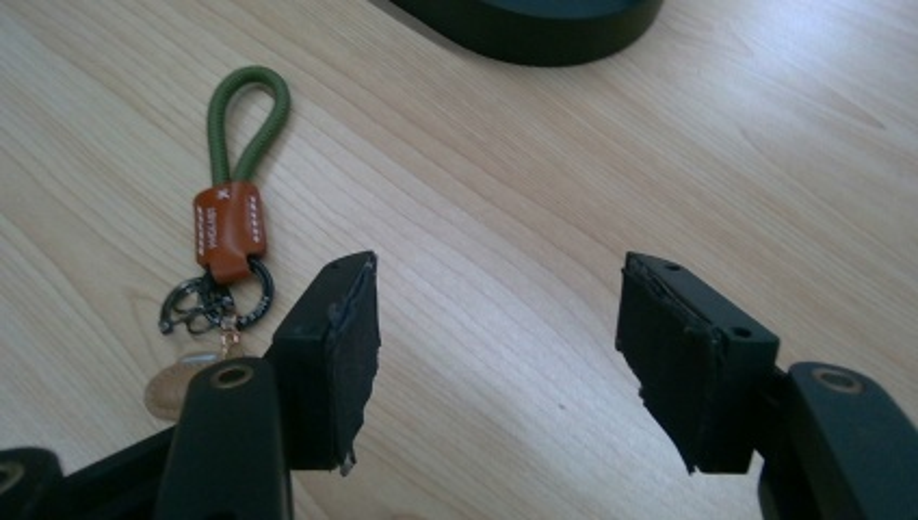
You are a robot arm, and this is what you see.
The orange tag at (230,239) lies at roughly 17.6 cm from the camera.
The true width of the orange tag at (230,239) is 2.6 cm.
